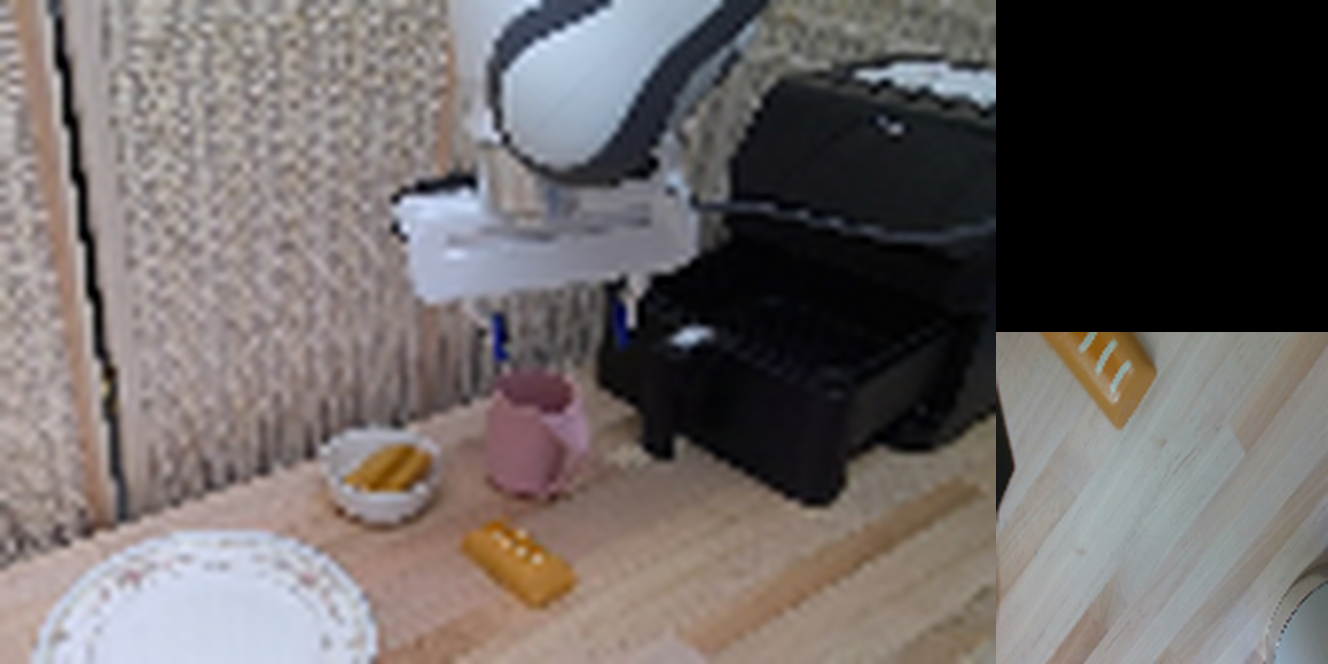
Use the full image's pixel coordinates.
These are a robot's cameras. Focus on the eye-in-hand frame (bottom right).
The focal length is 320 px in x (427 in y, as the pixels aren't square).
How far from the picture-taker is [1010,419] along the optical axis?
0.808ft
